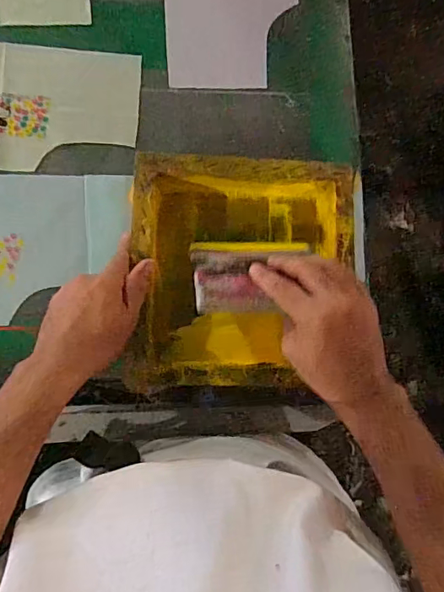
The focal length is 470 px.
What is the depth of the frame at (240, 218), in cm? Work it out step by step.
Edge pixels: (242, 156), (242, 387)
Actual span ≈ 25.3 cm
Span in pixels = 387 − 156 = 231 px
Depth = focal length × actual span ÷ span in pixels = 470 × 25.3 ÷ 231 = 51.5 cm
